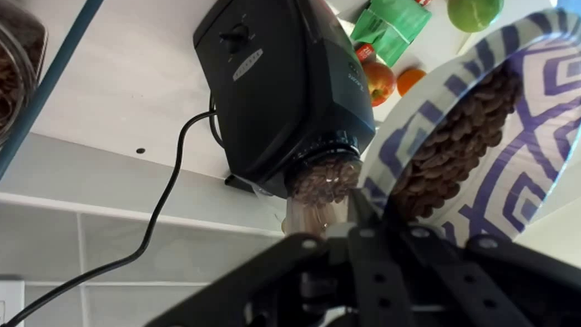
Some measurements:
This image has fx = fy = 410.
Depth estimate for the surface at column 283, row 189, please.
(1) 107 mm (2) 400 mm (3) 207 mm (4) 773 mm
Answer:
(2)
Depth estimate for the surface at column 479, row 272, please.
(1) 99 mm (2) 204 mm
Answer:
(1)
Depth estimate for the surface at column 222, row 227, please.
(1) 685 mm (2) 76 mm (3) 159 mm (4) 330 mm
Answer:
(1)
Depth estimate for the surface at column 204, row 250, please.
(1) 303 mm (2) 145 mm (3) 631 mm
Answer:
(3)
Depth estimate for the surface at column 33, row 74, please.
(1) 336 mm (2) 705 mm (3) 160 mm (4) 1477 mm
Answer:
(1)
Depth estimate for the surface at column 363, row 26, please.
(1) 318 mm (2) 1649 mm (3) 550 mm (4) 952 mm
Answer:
(3)
